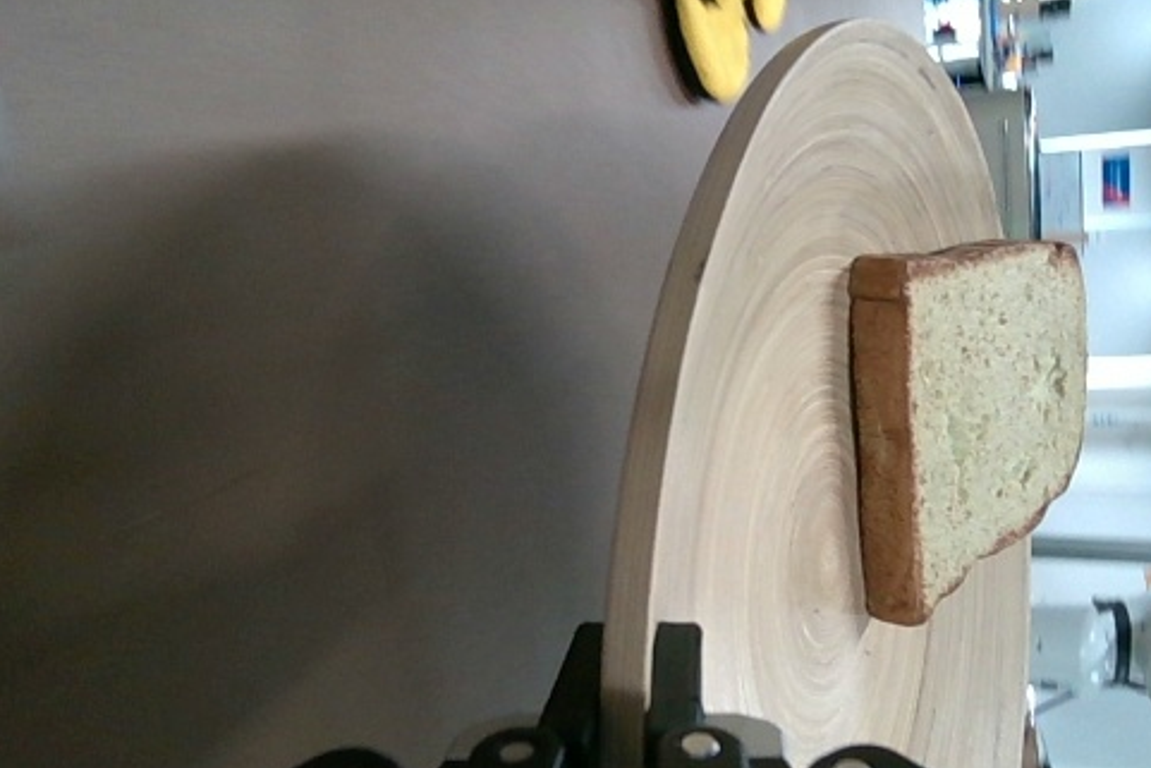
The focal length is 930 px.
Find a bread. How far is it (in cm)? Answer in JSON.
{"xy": [970, 328], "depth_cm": 29.8}
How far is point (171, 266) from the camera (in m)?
0.191
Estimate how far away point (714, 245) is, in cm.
15.9
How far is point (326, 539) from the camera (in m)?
0.231
